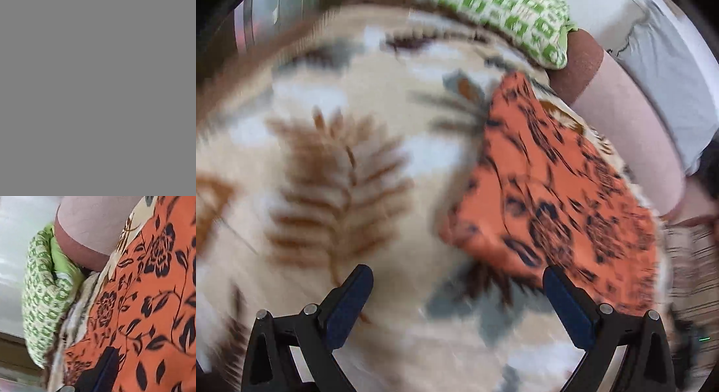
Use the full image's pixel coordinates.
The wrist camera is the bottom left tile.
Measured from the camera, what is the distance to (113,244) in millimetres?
556

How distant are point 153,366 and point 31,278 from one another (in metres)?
0.583

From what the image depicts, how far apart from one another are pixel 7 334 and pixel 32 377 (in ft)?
1.024

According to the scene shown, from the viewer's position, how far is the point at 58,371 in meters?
0.672

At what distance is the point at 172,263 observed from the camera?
0.210 m

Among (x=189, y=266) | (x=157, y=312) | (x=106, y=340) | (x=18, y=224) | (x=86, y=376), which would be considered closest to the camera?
(x=86, y=376)

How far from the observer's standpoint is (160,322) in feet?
0.671

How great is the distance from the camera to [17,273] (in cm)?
104.4

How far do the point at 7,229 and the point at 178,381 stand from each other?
0.946 m

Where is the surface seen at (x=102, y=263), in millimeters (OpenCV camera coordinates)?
(10, -88, 608)

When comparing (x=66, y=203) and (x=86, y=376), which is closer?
(x=86, y=376)

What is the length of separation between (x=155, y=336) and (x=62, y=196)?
0.733 meters

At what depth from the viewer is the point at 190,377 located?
0.139m

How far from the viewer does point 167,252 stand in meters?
0.225

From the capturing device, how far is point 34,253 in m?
0.728

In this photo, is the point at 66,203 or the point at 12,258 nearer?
the point at 66,203

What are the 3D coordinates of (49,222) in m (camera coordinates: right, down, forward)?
(-0.224, -0.295, 0.839)
